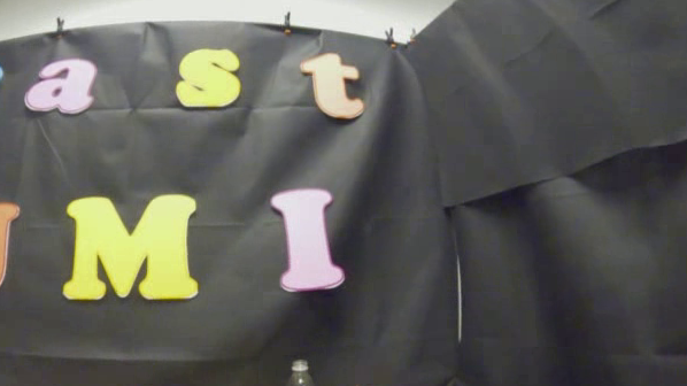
**How far back from the lens is point (239, 309)?**
847 mm

**Checking: how far is point (441, 267) from my camera right now?**
1079 mm

**Which is further into the scene, point (100, 239) or point (223, 210)?**
Point (223, 210)

**Along the viewing direction, how far away is point (268, 30)?**
1183 mm

**Tell me how far into the scene point (147, 28) sits, measured from the camera.**
1010 mm

**Along the viewing direction, how far away is point (395, 277)?**
1033 mm

**How far is point (441, 267) away from point (239, 309)?**
609 mm

